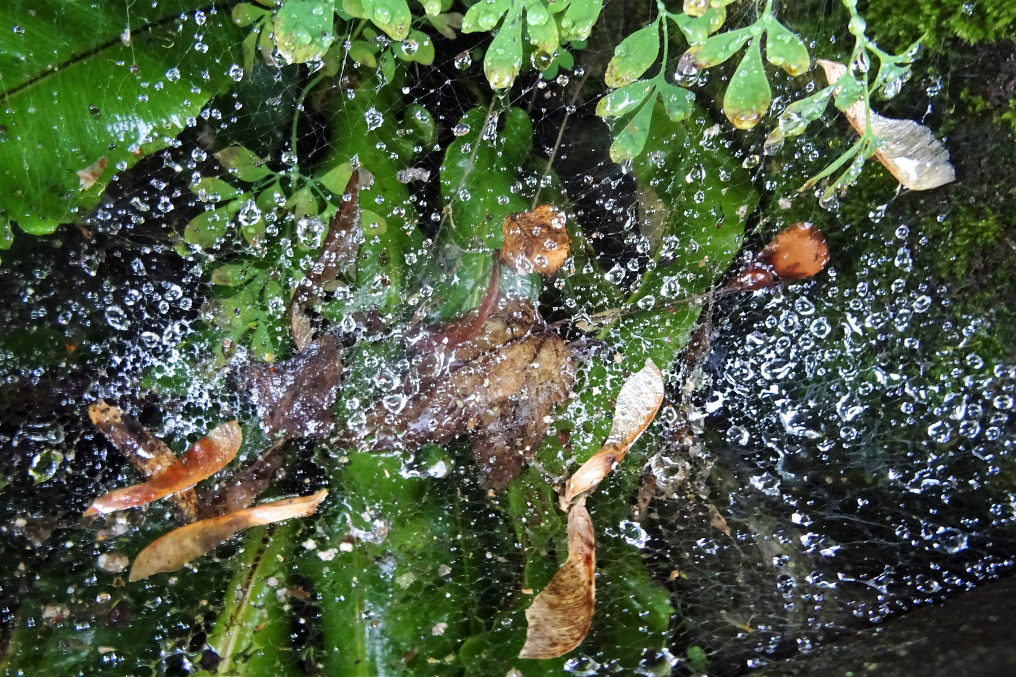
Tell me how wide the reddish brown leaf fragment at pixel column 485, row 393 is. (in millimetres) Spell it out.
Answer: twenty-five millimetres
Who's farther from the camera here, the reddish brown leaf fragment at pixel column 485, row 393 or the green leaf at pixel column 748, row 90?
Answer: the reddish brown leaf fragment
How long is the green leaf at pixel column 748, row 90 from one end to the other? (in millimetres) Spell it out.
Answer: thirteen millimetres
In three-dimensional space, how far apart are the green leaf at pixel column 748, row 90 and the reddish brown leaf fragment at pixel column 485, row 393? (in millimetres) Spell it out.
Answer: sixty-six millimetres
